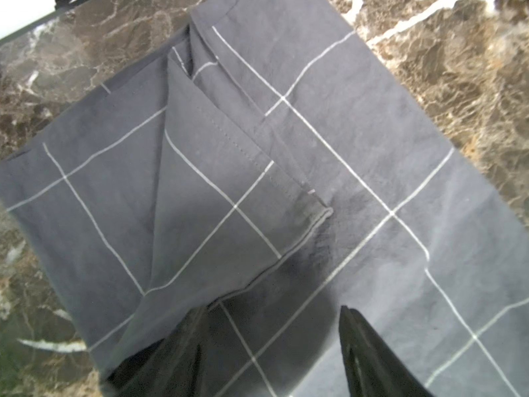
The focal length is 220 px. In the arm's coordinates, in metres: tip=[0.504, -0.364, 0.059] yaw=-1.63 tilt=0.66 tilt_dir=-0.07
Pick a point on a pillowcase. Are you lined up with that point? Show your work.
Pillowcase: pixel (225, 192)
Spot straight below the gripper: (277, 309)
Offset right in the image ≈ -0.028 m
Offset up in the image ≈ 0.055 m
Image right, in the arm's axes = (cos(yaw), sin(yaw)) = (cos(-1.63), sin(-1.63)) = (-0.059, -0.998)
Image up, in the arm's axes = (-sin(yaw), cos(yaw)) = (0.998, -0.059)
Move = offset right · image right + offset up · image up = -0.028 · (-0.059, -0.998) + 0.055 · (0.998, -0.059) = (0.057, 0.025) m
New position = tip + move = (0.504, -0.364) + (0.057, 0.025) = (0.561, -0.339) m
Distance to move = √(0.057² + 0.025²) = 0.062 m
Lined up (within 0.02 m)? 0.062 ≥ 0.02, so no
